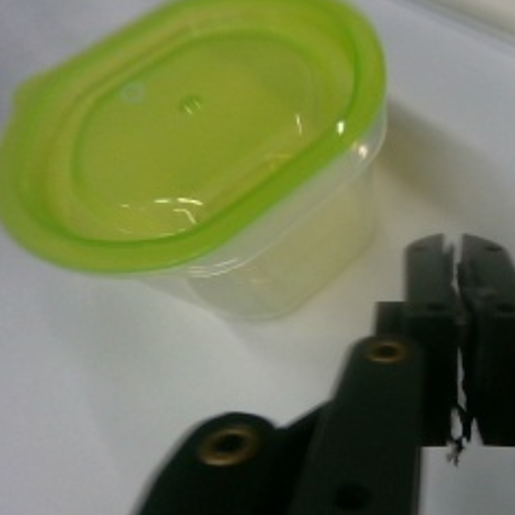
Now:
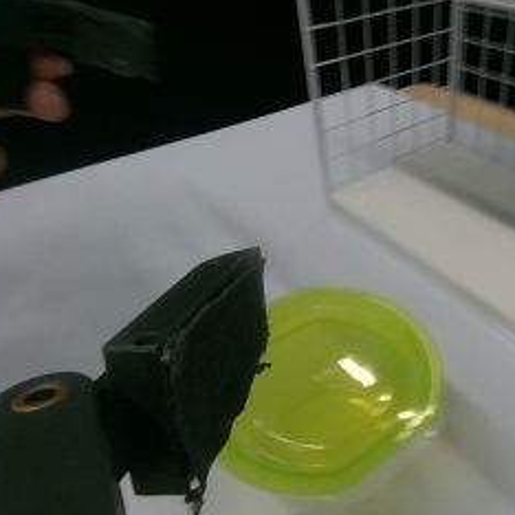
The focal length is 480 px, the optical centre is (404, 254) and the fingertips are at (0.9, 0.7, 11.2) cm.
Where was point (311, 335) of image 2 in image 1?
[186, 59]
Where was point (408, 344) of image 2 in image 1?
[329, 37]
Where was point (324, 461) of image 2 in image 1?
[190, 220]
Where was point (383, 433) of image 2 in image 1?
[278, 166]
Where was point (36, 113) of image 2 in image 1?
out of view
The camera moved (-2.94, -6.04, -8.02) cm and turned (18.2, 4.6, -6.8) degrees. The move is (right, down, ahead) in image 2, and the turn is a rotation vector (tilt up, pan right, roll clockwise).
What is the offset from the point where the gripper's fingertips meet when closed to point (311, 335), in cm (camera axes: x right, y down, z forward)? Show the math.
In image 1: (186, 59)
Lens distortion: small
Without the rotation = (186, 59) rotated by (-18.2, -4.6, 6.8) degrees = (173, 192)
Shift in y = 192 − 335 = -143 px
Pixels from centre = 192 − 254 = -62 px
Depth = (focal length × move down − pixels from centre × move ahead) / shift = (480 × (-6.04) − (-62) × (-8.02)) / (-143) = (-2899.2 − 497.24) / (-143) = -3396.44 / (-143) = 23.8 cm
Right of the camera = (x − centre x) × depth / focal length = (311 − 404) × 23.8 / 480 = -4.6 cm
Down from the camera = (y − centre y) × depth / focal length = (335 − 254) × 23.8 / 480 = 4.0 cm
From the fingertips = (right, down, depth) − fingertips = (-4.6, 4.0, 23.8) − (0.9, 0.7, 11.2) = (-5.5, 3.3, 12.6) cm
Between the fingers? no
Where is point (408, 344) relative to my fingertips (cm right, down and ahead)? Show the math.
In image 1: (329, 37)
Lens distortion: small
Without the rotation = (329, 37) rotated by (-18.2, -4.6, 6.8) degrees = (313, 192)
Shift in y = 192 − 344 = -152 px
Pixels from centre = 192 − 254 = -62 px
Depth = (focal length × move down − pixels from centre × move ahead) / shift = (480 × (-6.04) − (-62) × (-8.02)) / (-152) = (-2899.2 − 497.24) / (-152) = -3396.44 / (-152) = 22.3 cm
Right of the camera = (x − centre x) × depth / focal length = (408 − 404) × 22.3 / 480 = 0.2 cm
Down from the camera = (y − centre y) × depth / focal length = (344 − 254) × 22.3 / 480 = 4.2 cm
From the fingertips = (right, down, depth) − fingertips = (0.2, 4.2, 22.3) − (0.9, 0.7, 11.2) = (-0.7, 3.5, 11.1) cm
Between the fingers? no
